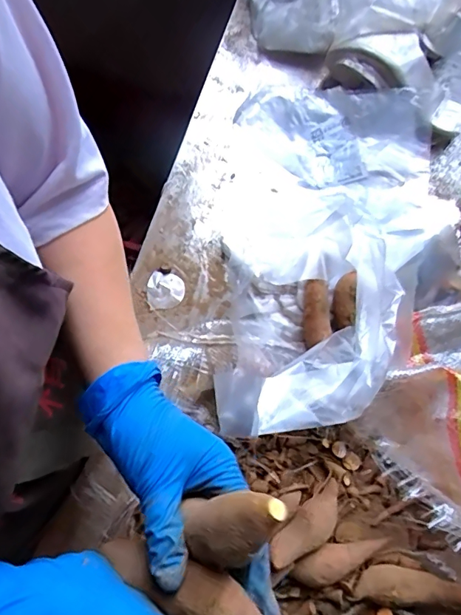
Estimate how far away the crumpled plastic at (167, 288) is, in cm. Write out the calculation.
Edges: (158, 270), (158, 310)
Actual span ≈ 4.3 cm
Span in the image = 310 - 270 = 40 px
Focal length ≈ 450 px
Distance = focal length · actual span / span in the image = 450 · 4.3 / 40 = 48.4 cm
